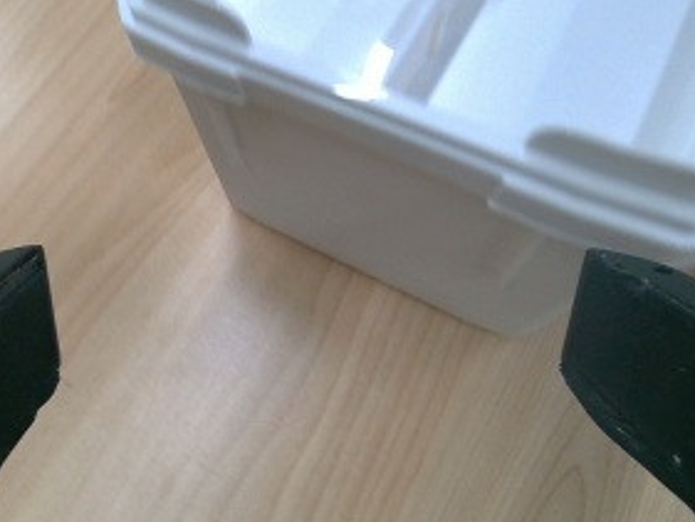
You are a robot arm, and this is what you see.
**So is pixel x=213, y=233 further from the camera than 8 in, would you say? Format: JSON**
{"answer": true}

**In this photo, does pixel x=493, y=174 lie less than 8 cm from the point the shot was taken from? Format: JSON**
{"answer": false}

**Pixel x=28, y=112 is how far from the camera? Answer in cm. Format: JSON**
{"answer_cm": 29.3}

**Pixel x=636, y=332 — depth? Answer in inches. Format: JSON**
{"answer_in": 3.1}

